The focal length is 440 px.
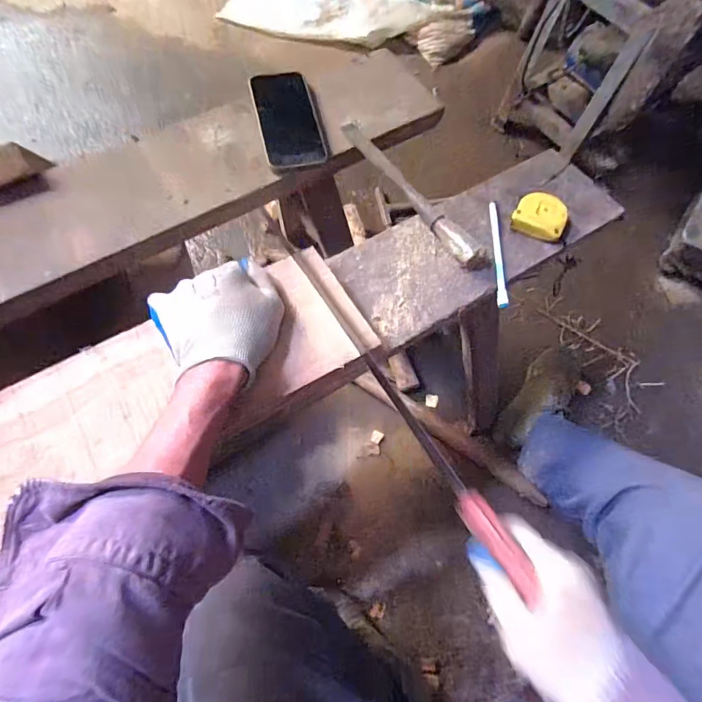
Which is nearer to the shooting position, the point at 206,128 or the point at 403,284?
the point at 403,284

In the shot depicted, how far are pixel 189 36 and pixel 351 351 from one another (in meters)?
1.473

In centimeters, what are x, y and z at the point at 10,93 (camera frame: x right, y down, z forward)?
(-96.9, -73.2, 126.4)

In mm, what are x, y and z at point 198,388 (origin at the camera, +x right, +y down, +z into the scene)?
(-115, 28, 334)

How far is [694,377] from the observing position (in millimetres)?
1041

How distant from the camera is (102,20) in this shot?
4.627ft

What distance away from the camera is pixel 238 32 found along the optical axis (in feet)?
4.506

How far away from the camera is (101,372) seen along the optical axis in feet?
1.311

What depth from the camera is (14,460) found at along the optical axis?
36.7cm

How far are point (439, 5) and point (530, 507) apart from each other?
1.400 meters

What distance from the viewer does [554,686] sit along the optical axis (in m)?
0.287

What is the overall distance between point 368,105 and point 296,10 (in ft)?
3.522

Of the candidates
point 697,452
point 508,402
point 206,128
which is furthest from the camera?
point 697,452

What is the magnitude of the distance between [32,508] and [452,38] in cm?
154.4

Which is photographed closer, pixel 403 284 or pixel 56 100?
pixel 403 284

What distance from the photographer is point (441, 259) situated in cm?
50.3

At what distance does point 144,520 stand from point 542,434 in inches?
26.28

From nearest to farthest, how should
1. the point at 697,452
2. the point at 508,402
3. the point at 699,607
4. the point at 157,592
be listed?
the point at 157,592 < the point at 699,607 < the point at 508,402 < the point at 697,452

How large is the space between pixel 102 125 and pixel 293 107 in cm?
95.8

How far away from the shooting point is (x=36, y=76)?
1302 mm

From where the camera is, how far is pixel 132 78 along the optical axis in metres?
1.327

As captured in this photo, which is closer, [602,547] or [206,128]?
[602,547]

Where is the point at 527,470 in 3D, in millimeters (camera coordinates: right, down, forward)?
(306, 207, 755)
